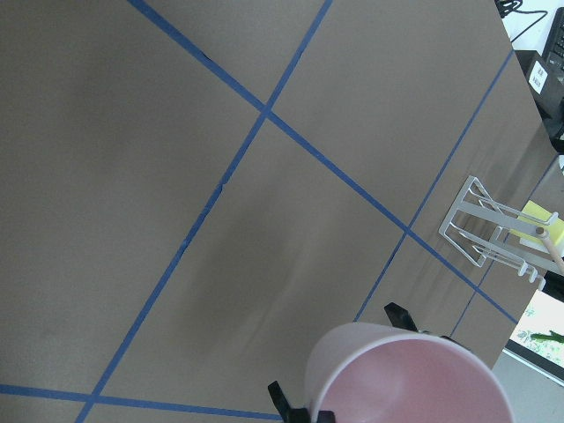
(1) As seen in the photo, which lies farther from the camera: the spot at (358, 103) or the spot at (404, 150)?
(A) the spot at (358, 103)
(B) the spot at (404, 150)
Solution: (B) the spot at (404, 150)
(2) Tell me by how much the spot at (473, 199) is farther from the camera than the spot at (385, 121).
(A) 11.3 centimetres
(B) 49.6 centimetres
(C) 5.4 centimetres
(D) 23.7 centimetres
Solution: (D) 23.7 centimetres
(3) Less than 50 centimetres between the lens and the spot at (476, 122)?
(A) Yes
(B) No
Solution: (B) No
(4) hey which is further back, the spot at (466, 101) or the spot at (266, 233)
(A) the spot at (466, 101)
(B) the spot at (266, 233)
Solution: (A) the spot at (466, 101)
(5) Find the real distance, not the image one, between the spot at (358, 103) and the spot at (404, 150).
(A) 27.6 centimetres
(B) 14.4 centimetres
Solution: (B) 14.4 centimetres
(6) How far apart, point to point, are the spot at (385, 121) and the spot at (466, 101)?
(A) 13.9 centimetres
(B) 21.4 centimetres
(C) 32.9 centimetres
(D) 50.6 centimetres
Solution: (B) 21.4 centimetres
